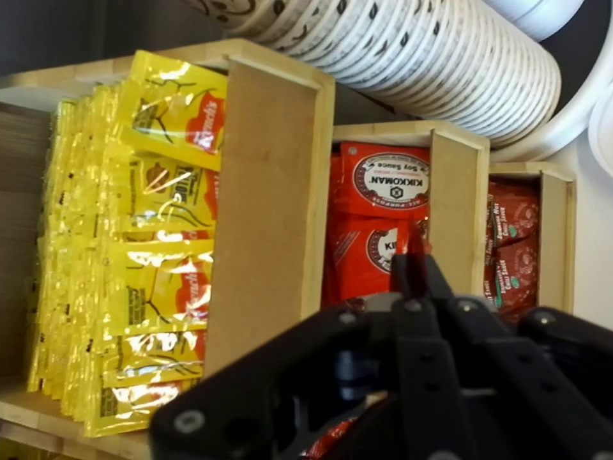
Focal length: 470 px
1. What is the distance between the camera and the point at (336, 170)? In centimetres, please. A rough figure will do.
29cm.
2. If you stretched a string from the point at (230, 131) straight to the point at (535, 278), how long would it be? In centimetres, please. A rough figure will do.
27cm.
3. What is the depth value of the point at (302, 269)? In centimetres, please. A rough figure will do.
20cm.
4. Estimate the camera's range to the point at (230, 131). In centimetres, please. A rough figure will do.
18cm.
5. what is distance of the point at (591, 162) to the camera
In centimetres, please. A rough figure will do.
36cm.
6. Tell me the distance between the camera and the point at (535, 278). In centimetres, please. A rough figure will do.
34cm.
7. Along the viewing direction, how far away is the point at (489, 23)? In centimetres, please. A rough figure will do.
31cm.
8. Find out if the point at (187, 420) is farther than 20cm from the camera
Nope.
